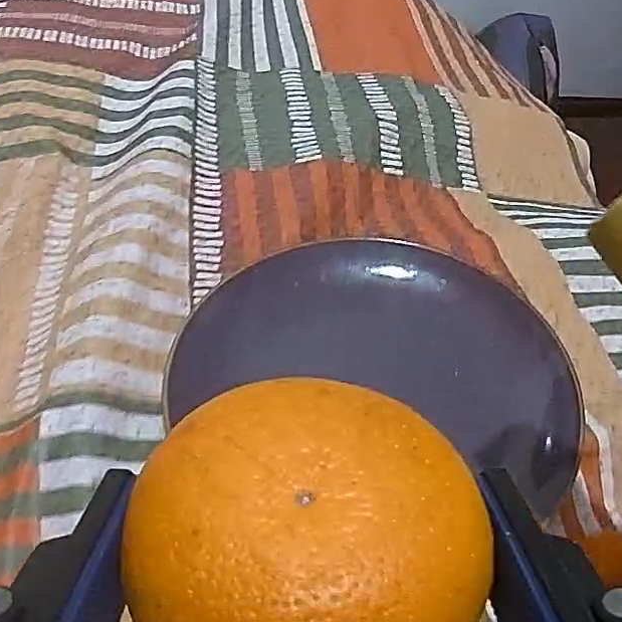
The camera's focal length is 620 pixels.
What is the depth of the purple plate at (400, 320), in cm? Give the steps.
Physical size ≈ 19.3 cm
Edge pixels: (196, 311), (581, 405)
Size in the image = √((581 − 196)² + (405 − 311)²) = 396 px
Depth = focal length × physical size / size in the image = 620 × 19.3 / 396 = 30.2 cm
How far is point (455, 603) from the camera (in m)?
0.086
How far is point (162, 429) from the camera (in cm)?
27.0
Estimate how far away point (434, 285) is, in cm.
32.8
